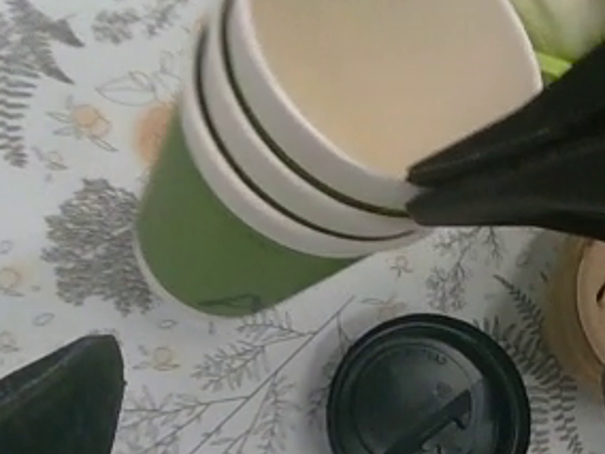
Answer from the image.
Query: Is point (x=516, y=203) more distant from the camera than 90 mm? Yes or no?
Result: Yes
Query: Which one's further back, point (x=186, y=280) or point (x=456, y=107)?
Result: Point (x=186, y=280)
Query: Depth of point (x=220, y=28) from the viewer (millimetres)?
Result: 203 mm
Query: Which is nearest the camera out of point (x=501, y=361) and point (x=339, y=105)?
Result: Point (x=339, y=105)
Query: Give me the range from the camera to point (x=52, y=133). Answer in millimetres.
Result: 385 mm
